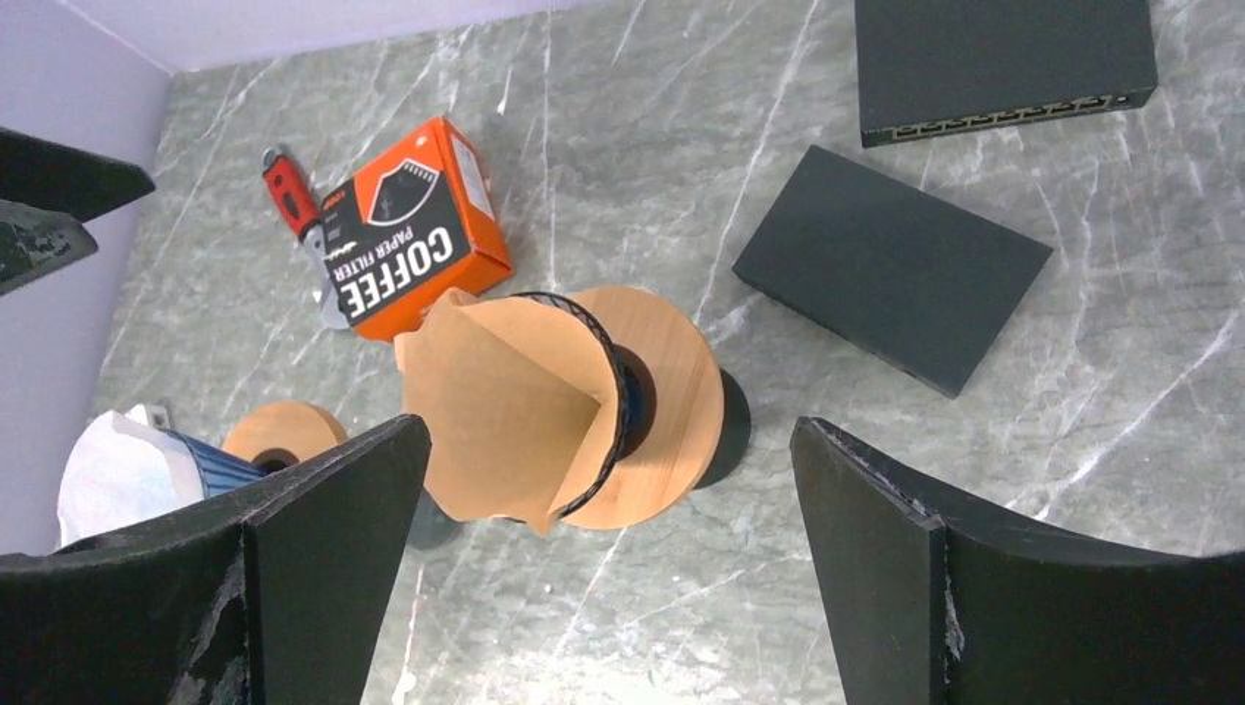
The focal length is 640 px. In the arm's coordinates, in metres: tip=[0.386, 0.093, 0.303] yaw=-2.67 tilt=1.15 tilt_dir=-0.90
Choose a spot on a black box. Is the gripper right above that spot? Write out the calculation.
Black box: pixel (974, 65)
Spot straight below the gripper: (807, 475)
Error right in the picture ≈ 0.122 m
Error up in the picture ≈ 0.246 m
Picture right, in the arm's axes = (cos(yaw), sin(yaw)) = (cos(-2.67), sin(-2.67)) = (-0.891, -0.454)
Picture up, in the arm's axes = (-sin(yaw), cos(yaw)) = (0.454, -0.891)
Move = error right × picture right + error up × picture up = 0.122 × (-0.891, -0.454) + 0.246 × (0.454, -0.891) = (0.003, -0.275) m
Target = tip + move = (0.386, 0.093) + (0.003, -0.275) = (0.389, -0.182) m
Distance to move = √(0.003² + (-0.275)²) = 0.275 m
Lined up (within 0.02 m)? 0.275 ≥ 0.02, so no
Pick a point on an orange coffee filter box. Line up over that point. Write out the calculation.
Orange coffee filter box: pixel (413, 231)
Spot straight below the gripper: (807, 475)
Error right in the picture ≈ -0.282 m
Error up in the picture ≈ 0.192 m
Picture right, in the arm's axes = (cos(yaw), sin(yaw)) = (cos(-2.67), sin(-2.67)) = (-0.891, -0.454)
Picture up, in the arm's axes = (-sin(yaw), cos(yaw)) = (0.454, -0.891)
Move = error right × picture right + error up × picture up = -0.282 × (-0.891, -0.454) + 0.192 × (0.454, -0.891) = (0.338, -0.043) m
Target = tip + move = (0.386, 0.093) + (0.338, -0.043) = (0.724, 0.050) m
Distance to move = √(0.338² + (-0.043)²) = 0.341 m
Lined up already (within 0.02 m)? 0.341 ≥ 0.02, so no
